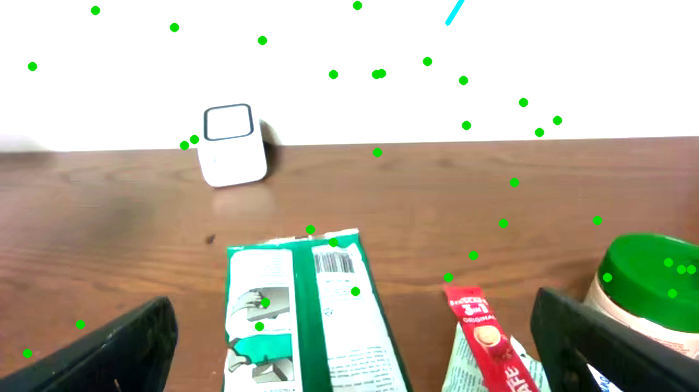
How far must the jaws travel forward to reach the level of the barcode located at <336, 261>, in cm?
20.7 centimeters
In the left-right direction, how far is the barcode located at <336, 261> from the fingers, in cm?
left 1.1 centimeters
